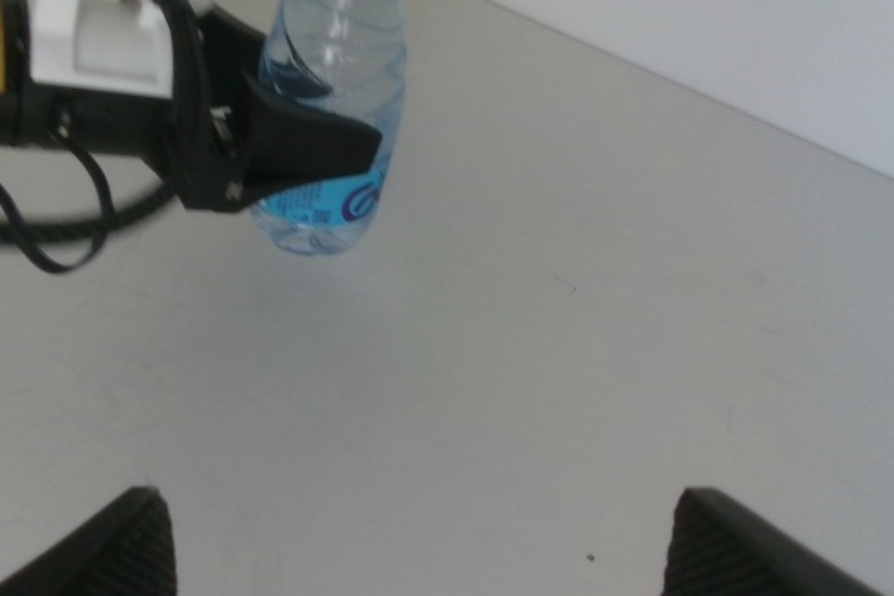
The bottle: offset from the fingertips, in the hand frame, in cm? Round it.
left 3 cm, up 6 cm and forward 26 cm
